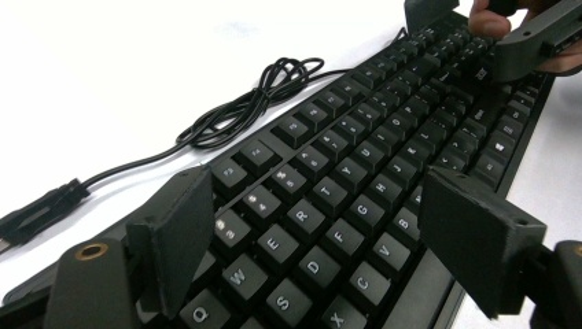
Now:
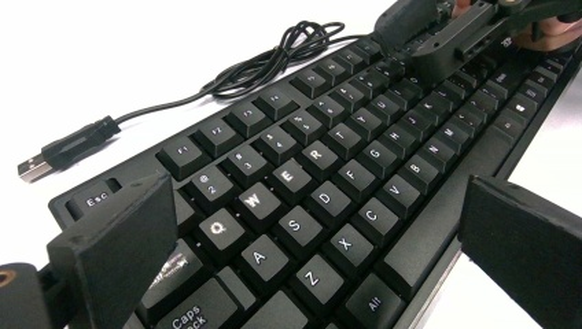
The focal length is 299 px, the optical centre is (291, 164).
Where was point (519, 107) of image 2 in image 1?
[498, 146]
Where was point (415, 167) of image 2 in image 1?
[403, 223]
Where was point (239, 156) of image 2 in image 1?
[221, 224]
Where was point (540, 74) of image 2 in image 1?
[514, 109]
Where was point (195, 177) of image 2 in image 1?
hidden
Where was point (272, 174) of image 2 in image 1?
[257, 243]
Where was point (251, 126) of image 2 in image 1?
[233, 187]
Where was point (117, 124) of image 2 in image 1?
[85, 187]
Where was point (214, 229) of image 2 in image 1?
[197, 316]
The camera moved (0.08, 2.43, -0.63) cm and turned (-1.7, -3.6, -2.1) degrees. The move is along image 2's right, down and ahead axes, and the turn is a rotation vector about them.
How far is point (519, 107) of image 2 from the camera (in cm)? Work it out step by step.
In image 1: (498, 146)
Lens distortion: small
With the camera's turn undone = (498, 146) rotated by (1.7, 3.6, 2.1) degrees = (528, 144)
Shift in y = 144 - 107 = 37 px
Pixels from centre = 144 - 164 = -20 px
Depth = (focal length * move down - pixels from centre * move ahead) / shift = (299 * 2.43 - (-20) * (-0.63)) / 37 = (726.57 - 12.6) / 37 = 713.97 / 37 = 19.3 cm
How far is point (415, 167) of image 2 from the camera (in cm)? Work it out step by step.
In image 1: (403, 223)
Lens distortion: small
With the camera's turn undone = (403, 223) rotated by (1.7, 3.6, 2.1) degrees = (422, 220)
Shift in y = 220 - 167 = 53 px
Pixels from centre = 220 - 164 = 56 px
Depth = (focal length * move down - pixels from centre * move ahead) / shift = (299 * 2.43 - 56 * (-0.63)) / 53 = (726.57 - (-35.28)) / 53 = 761.85 / 53 = 14.4 cm
